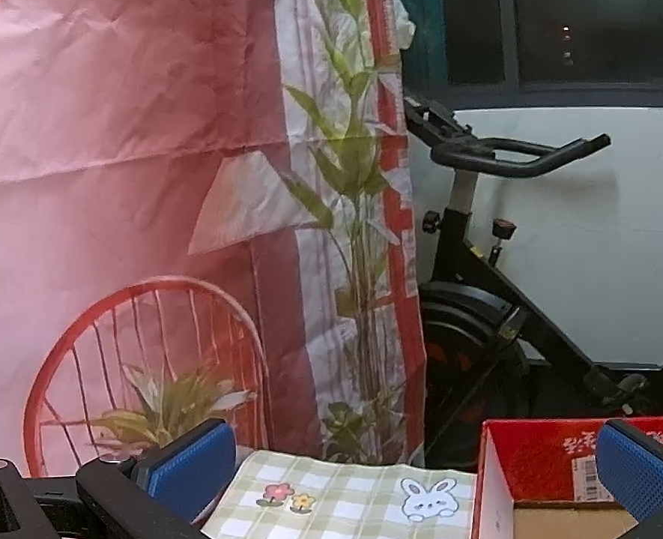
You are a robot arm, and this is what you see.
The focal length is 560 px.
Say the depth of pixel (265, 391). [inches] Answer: 33.7
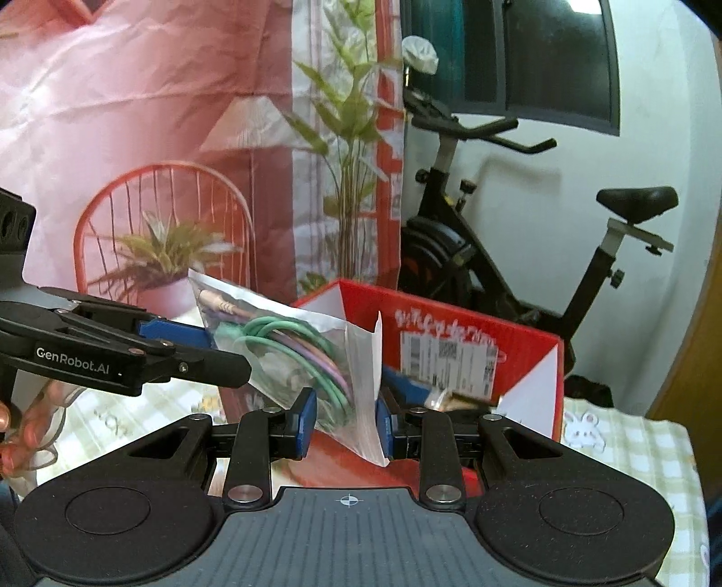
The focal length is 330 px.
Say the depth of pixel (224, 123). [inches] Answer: 23.3
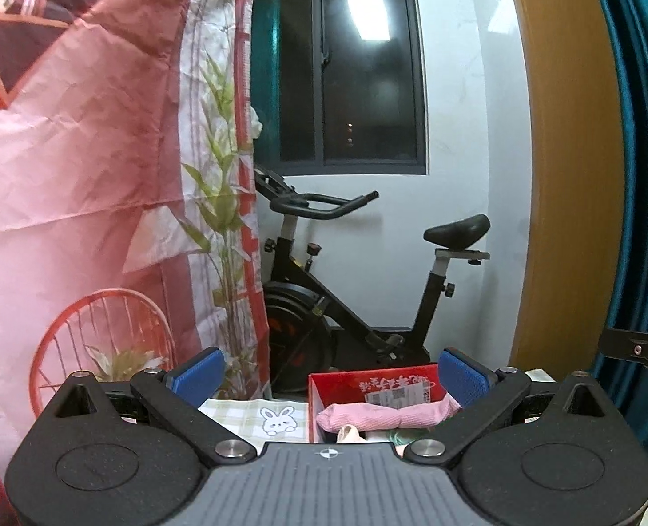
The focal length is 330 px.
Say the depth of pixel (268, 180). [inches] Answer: 49.4
